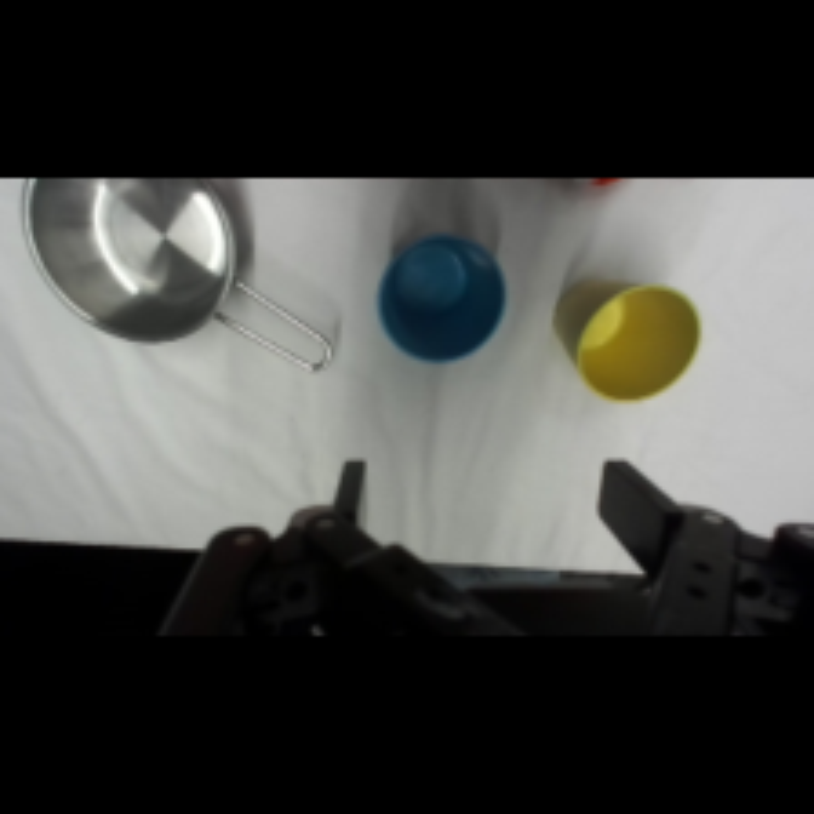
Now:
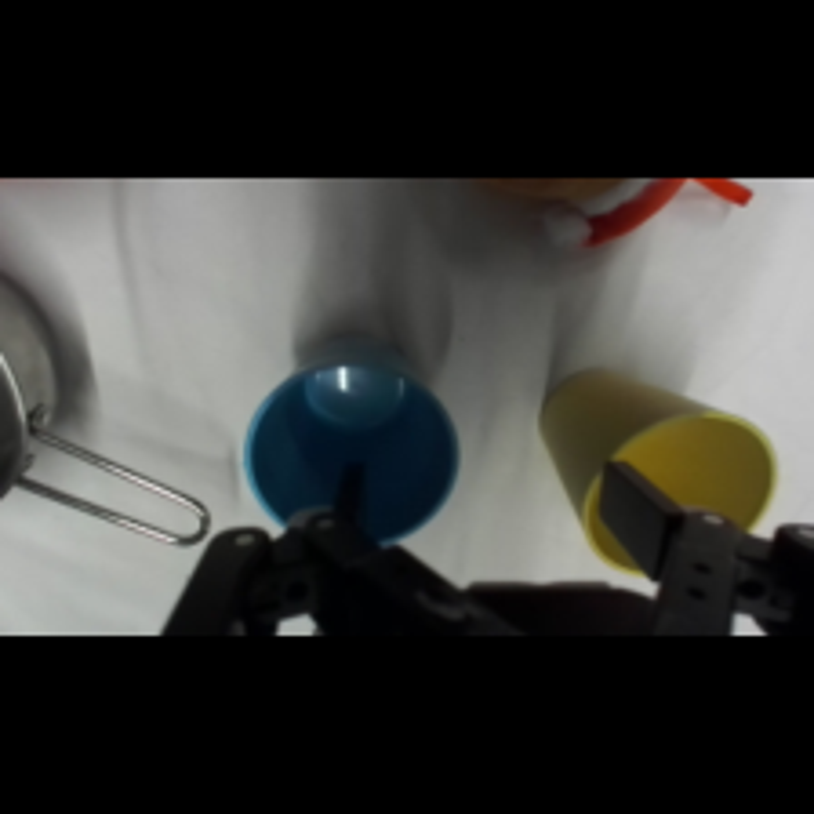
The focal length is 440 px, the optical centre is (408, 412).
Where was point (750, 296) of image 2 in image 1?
[708, 231]
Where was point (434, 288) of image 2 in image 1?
[491, 210]
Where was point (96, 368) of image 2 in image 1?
[258, 251]
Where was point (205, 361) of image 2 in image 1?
[331, 252]
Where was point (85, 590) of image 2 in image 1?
[222, 419]
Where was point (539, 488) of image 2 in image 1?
[550, 367]
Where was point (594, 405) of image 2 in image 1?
[592, 291]
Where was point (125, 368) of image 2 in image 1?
[277, 253]
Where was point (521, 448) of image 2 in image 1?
[539, 334]
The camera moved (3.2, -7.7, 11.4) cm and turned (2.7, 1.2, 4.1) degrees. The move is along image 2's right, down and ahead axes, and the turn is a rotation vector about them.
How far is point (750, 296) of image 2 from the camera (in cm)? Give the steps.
Match in image 1: (708, 231)
Lens distortion: small
Corrected for the turn = (708, 231) rotated by (-2.7, -1.2, -4.1) degrees = (677, 237)
Parallax in x = 677 - 750 = -73 px
Pixels from centre = 677 - 408 = 269 px
Depth = (focal length · move right - pixels from centre · move ahead) / parallax = (440 · 3.2 - 269 · 11.4) / (-73) = (1408 - 3066.6) / (-73) = -1658.6 / (-73) = 22.7 cm
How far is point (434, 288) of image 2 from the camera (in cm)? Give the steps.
Match in image 1: (491, 210)
Lens distortion: small
Corrected for the turn = (491, 210) rotated by (-2.7, -1.2, -4.1) degrees = (466, 230)
Parallax in y = 230 - 288 = -58 px
Pixels from centre = 230 - 412 = -182 px
Depth = (focal length · move down - pixels from centre · move ahead) / parallax = (440 · (-7.7) - (-182) · 11.4) / (-58) = (-3388 - (-2074.8)) / (-58) = -1313.2 / (-58) = 22.6 cm
